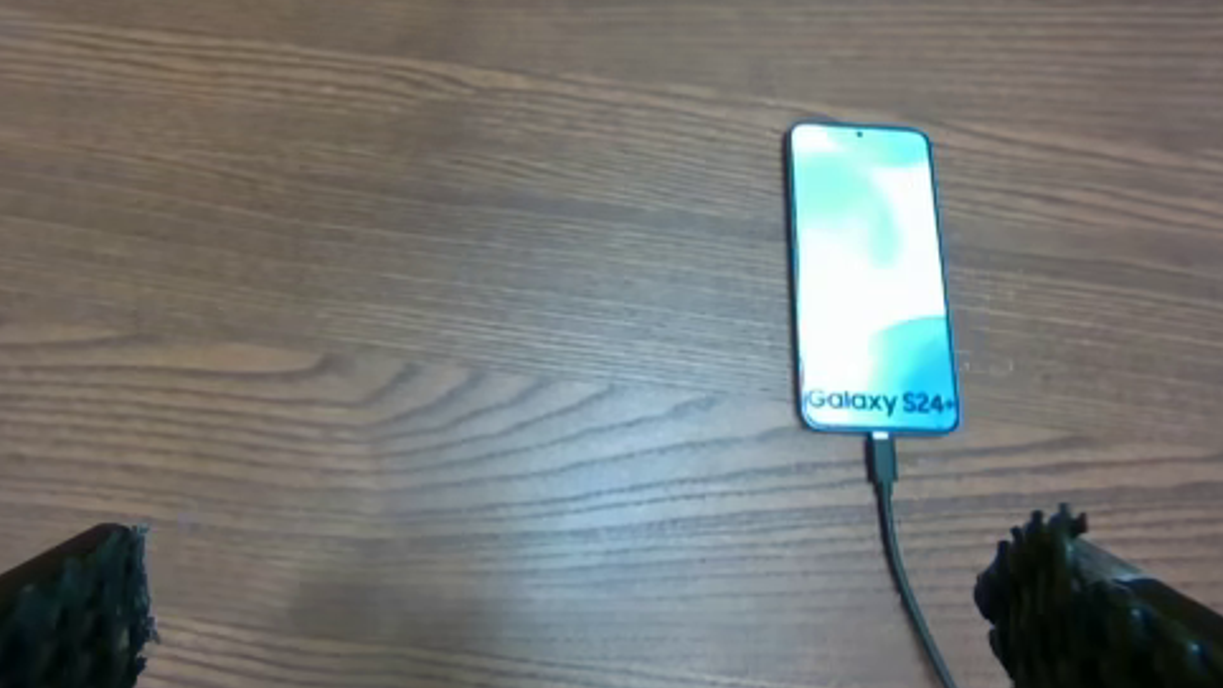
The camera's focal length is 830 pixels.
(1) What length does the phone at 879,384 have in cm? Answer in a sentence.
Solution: My estimate is 15.7 centimeters.
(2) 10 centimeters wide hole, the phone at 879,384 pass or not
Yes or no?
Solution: yes
